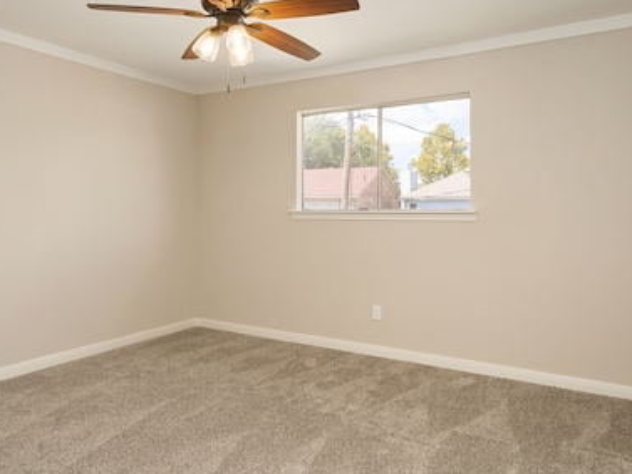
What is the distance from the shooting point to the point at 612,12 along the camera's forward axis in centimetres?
311

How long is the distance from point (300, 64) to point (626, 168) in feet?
8.13

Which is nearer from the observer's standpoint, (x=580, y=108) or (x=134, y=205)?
(x=580, y=108)

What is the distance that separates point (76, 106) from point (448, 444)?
3.51 metres

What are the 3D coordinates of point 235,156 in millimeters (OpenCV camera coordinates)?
(-796, -790, 4788)

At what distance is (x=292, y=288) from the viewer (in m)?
4.53

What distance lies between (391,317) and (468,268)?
0.73m

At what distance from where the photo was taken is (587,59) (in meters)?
3.29

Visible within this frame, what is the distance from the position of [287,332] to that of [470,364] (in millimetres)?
1598

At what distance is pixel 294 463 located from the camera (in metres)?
2.39

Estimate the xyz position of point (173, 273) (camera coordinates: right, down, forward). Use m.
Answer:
(-1.39, 0.35, 4.79)

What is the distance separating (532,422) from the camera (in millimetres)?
2880

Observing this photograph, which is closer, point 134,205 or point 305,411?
point 305,411

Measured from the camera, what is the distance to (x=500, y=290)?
3.64 m

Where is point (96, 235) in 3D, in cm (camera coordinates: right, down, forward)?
(-183, -2, 403)

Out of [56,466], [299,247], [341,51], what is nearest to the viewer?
[56,466]

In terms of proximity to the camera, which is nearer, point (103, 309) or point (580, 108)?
point (580, 108)

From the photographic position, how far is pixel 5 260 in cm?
339

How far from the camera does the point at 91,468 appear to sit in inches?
89.5

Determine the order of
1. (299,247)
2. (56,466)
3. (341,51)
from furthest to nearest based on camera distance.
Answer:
1. (299,247)
2. (341,51)
3. (56,466)

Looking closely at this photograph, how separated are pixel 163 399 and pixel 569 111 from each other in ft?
10.5

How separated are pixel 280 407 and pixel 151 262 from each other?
2160 millimetres

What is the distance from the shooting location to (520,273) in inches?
141
